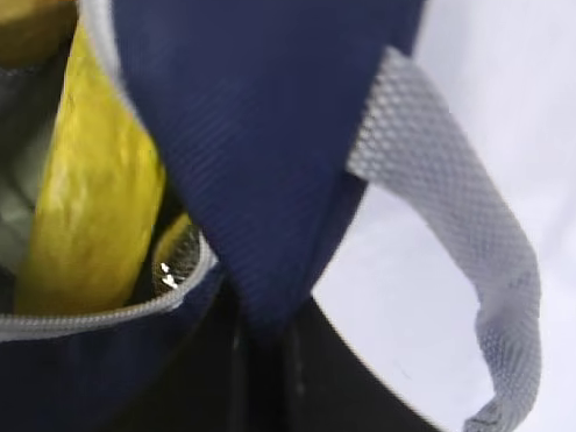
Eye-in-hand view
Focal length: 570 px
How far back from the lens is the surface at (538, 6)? About 13 in from the camera.
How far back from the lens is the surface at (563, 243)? About 14 in from the camera.
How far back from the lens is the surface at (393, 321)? About 13 in from the camera.
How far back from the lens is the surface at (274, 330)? About 4 in from the camera.
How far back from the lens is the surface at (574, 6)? About 14 in from the camera.
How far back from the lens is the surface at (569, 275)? About 14 in from the camera.
